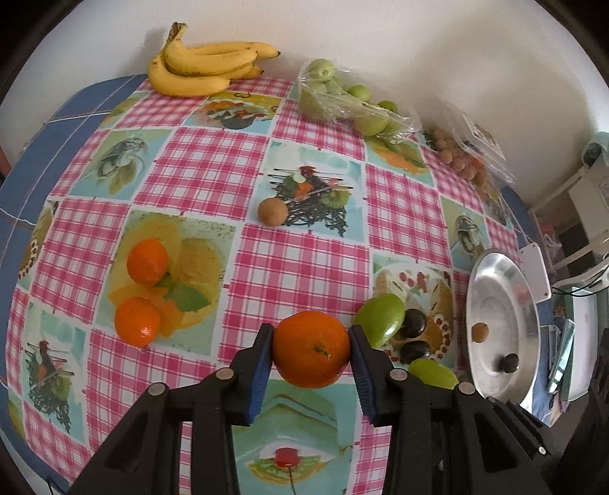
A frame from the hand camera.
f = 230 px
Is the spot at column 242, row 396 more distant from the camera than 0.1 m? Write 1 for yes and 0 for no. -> 0
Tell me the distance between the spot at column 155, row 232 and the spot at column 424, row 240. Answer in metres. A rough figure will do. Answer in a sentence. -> The spot at column 155, row 232 and the spot at column 424, row 240 are 0.29 m apart.
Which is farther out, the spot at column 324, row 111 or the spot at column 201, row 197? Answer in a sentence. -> Between the spot at column 324, row 111 and the spot at column 201, row 197, the greater distance from the camera belongs to the spot at column 324, row 111.
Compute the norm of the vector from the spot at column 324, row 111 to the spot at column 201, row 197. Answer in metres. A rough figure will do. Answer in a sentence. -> In the real scene, the spot at column 324, row 111 and the spot at column 201, row 197 are separated by 0.19 m, point to point.
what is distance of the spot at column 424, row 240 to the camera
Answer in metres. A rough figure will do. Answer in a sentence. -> Seen from the camera, the spot at column 424, row 240 lies at a depth of 0.26 m.
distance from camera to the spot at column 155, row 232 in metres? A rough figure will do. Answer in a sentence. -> From the viewpoint of this photo, the spot at column 155, row 232 is 0.18 m away.
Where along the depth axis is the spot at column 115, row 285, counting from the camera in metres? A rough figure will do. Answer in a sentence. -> The range from the camera to the spot at column 115, row 285 is 0.15 m.
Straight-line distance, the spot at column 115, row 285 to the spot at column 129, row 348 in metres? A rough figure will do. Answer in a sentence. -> The actual distance between the spot at column 115, row 285 and the spot at column 129, row 348 is close to 0.06 m.
